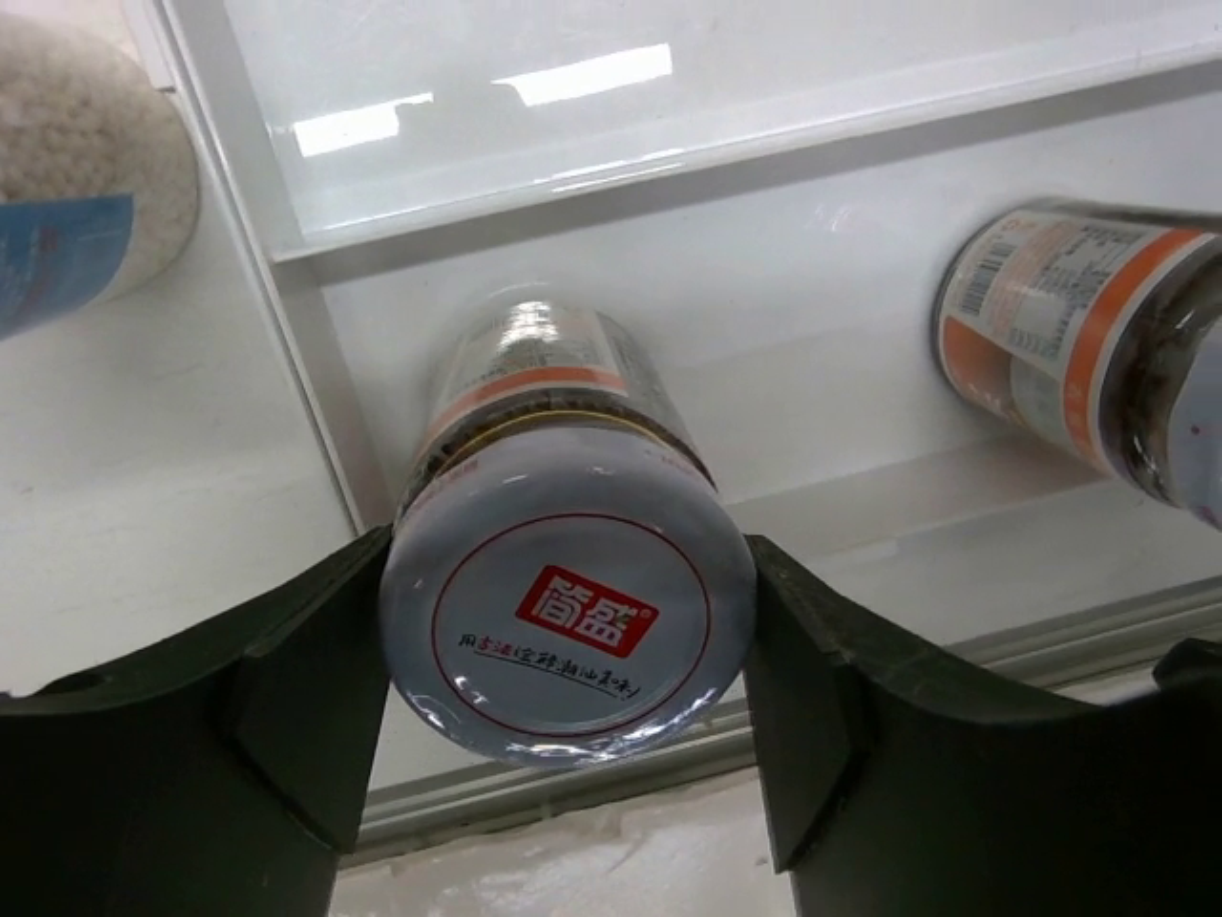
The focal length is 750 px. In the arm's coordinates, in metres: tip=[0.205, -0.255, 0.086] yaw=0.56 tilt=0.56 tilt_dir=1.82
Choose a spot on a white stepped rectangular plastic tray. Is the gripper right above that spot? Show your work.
White stepped rectangular plastic tray: pixel (757, 180)
Going straight down, the gripper lands at: (569, 550)
Error right in the image ≈ 0.060 m
Error up in the image ≈ 0.070 m
Image right, in the arm's axes = (cos(yaw), sin(yaw)) = (cos(0.56), sin(0.56)) = (0.847, 0.531)
Image up, in the arm's axes = (-sin(yaw), cos(yaw)) = (-0.531, 0.847)
Move = error right · image right + error up · image up = 0.060 · (0.847, 0.531) + 0.070 · (-0.531, 0.847) = (0.014, 0.091) m
New position = tip + move = (0.205, -0.255) + (0.014, 0.091) = (0.219, -0.164) m
Distance to move = √(0.014² + 0.091²) = 0.092 m
Lined up (within 0.02 m)? 0.092 ≥ 0.02, so no
